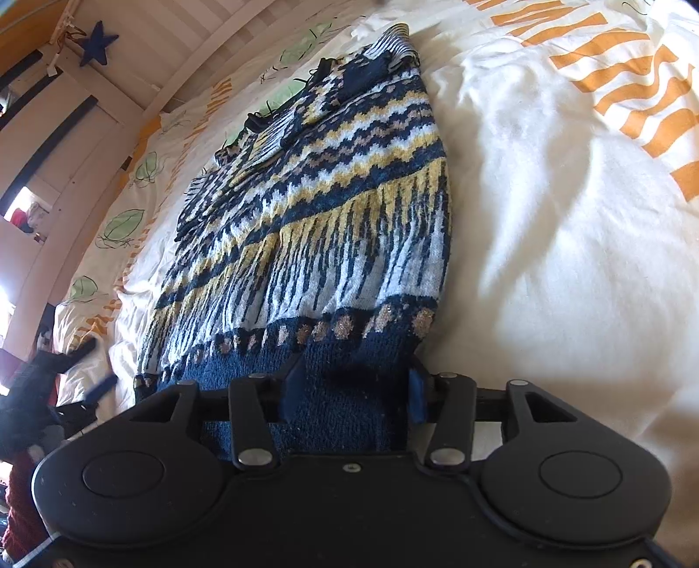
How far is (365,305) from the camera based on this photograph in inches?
6.44

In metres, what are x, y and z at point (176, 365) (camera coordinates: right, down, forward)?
(-0.152, 0.067, 0.244)

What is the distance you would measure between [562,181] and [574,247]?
0.125 feet

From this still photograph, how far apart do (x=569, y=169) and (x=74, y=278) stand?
1.021 m

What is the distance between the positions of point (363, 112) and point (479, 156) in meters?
0.134

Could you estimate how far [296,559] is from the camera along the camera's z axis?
34 millimetres

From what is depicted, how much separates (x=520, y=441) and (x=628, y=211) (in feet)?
0.374

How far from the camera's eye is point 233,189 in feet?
1.221

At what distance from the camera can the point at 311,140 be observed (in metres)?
0.296

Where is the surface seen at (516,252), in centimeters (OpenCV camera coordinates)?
(7.1, -1.5, 12.9)

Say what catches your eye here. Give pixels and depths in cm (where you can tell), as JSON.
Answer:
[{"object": "cream bedsheet", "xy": [546, 228], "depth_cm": 12.5}, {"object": "patterned knit sweater", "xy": [314, 210], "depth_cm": 23.1}, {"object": "blue star", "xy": [98, 44]}]

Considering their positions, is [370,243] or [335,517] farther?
[370,243]

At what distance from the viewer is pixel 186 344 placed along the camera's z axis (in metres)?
0.258

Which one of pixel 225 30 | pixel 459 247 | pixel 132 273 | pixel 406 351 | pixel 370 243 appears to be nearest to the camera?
pixel 406 351

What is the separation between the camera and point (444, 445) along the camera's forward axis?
6.0 cm

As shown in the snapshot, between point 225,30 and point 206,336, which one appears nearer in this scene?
point 206,336

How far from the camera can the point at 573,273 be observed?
11.0 cm

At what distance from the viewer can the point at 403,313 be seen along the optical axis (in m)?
0.133
